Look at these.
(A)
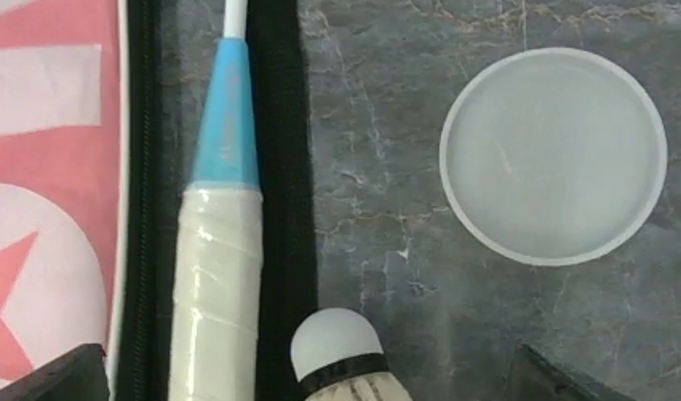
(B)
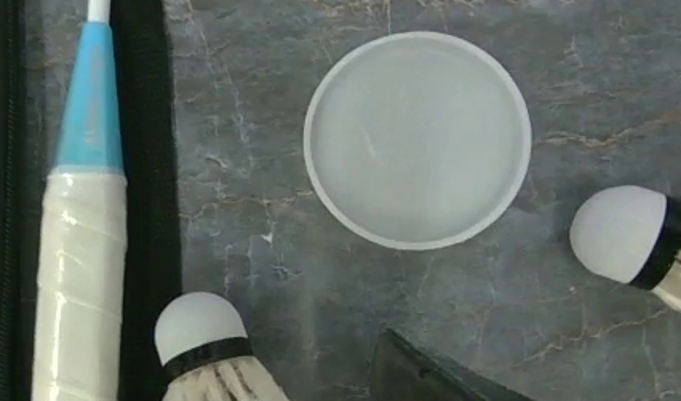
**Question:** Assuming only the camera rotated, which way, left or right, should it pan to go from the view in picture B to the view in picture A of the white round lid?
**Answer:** left

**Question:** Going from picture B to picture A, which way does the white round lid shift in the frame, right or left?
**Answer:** right

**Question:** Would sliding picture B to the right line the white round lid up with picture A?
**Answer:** yes

